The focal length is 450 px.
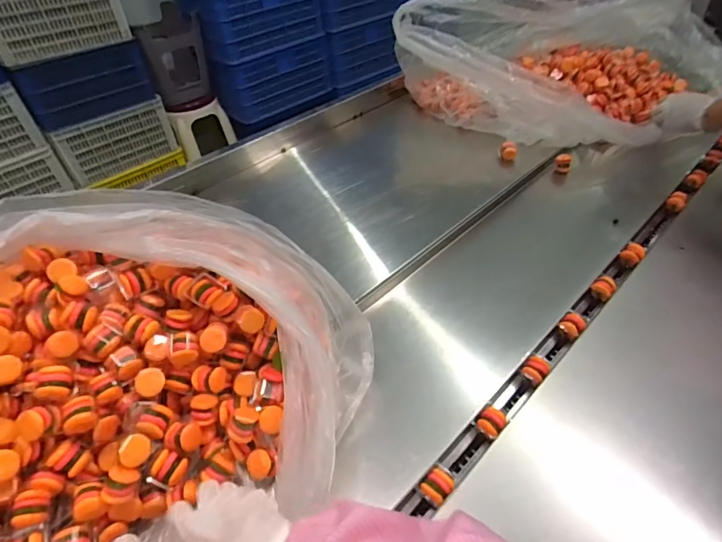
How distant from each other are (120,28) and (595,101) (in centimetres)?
174.0

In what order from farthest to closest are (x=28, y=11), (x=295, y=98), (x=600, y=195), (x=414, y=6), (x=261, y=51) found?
(x=295, y=98) > (x=261, y=51) > (x=28, y=11) > (x=414, y=6) > (x=600, y=195)

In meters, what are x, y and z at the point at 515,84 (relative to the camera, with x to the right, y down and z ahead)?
(0.316, -0.382, 0.897)

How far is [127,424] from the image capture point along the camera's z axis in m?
0.502

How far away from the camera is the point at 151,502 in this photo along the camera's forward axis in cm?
48.8

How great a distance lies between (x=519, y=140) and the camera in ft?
3.088

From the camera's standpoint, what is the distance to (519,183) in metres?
0.840

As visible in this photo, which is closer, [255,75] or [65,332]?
[65,332]

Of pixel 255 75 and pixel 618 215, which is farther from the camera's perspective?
pixel 255 75

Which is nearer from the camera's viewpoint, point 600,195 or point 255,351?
point 255,351

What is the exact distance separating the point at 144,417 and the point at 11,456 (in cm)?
11.6

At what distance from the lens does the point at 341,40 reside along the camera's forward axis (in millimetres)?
2311

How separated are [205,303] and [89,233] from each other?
0.150 meters

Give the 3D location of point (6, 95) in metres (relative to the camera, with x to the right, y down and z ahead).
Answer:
(-1.279, -0.635, 1.691)

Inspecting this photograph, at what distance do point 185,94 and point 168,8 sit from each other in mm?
373

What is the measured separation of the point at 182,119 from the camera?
212.9 cm

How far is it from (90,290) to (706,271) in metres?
0.943

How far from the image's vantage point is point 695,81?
3.408 ft

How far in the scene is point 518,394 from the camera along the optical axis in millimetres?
592

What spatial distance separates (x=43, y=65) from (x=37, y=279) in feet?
5.269

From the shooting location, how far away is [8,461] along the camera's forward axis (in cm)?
44.6

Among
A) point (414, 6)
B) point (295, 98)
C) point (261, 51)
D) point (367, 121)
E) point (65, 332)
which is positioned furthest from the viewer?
point (295, 98)

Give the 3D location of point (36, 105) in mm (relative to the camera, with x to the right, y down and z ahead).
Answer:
(-1222, -625, 1760)
